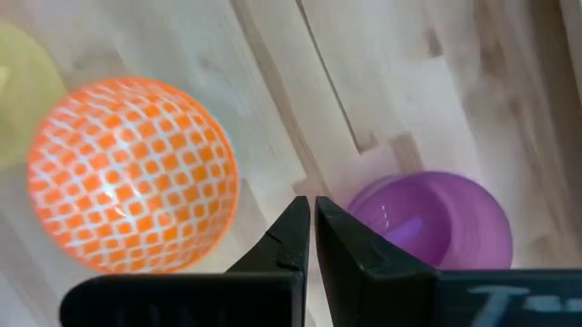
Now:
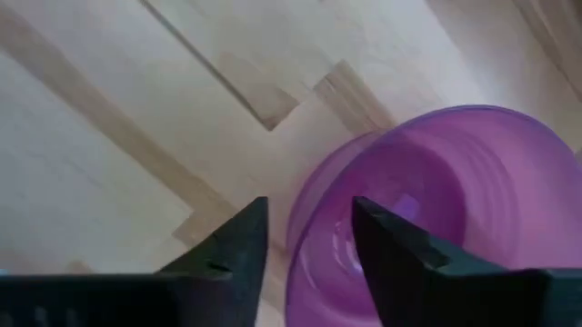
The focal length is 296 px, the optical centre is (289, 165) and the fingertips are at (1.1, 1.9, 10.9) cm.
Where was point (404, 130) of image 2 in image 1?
[425, 176]
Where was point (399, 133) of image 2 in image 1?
[422, 177]
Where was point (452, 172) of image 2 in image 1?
[447, 212]
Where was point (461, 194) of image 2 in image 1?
[449, 228]
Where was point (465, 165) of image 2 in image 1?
[455, 211]
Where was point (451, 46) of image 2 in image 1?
[470, 139]
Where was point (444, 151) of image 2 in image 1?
[445, 197]
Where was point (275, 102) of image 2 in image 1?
[367, 138]
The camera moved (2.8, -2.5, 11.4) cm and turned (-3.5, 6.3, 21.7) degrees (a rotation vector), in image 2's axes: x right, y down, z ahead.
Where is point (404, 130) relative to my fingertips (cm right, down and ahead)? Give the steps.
Same point in image 1: (425, 176)
Lens distortion: small, but the shift is too small to rely on once the turn is undone
Estimated depth ≈ 13.2 cm
Right of the camera = (x - centre x) * depth / focal length = (404 - 289) * 13.2 / 296 = 5.1 cm
Down from the camera = (y - centre y) * depth / focal length = (130 - 165) * 13.2 / 296 = -1.6 cm
From the fingertips = (right, down, depth) - fingertips = (5.1, -1.6, 13.2) - (1.1, 1.9, 10.9) = (4.0, -3.5, 2.3) cm
Would closing now pinch that exact spot? no
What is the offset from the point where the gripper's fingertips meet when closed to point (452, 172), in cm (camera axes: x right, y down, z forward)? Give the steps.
Same point in image 1: (447, 212)
Lens distortion: small
Without the rotation = (447, 212) rotated by (3.5, -6.3, -21.7) degrees = (410, 140)
Shift in x = 410 - 452 = -42 px
Pixels from centre = 410 - 289 = 121 px
Depth = (focal length * move right - pixels from centre * move ahead) / shift = (296 * 2.8 - 121 * 11.4) / (-42) = (828.8 - 1379.4) / (-42) = -550.6 / (-42) = 13.1 cm
Right of the camera = (x - centre x) * depth / focal length = (452 - 289) * 13.1 / 296 = 7.2 cm
Down from the camera = (y - centre y) * depth / focal length = (172 - 165) * 13.1 / 296 = 0.3 cm
From the fingertips = (right, down, depth) - fingertips = (7.2, 0.3, 13.1) - (1.1, 1.9, 10.9) = (6.1, -1.6, 2.2) cm
Would closing now pinch that exact spot? no
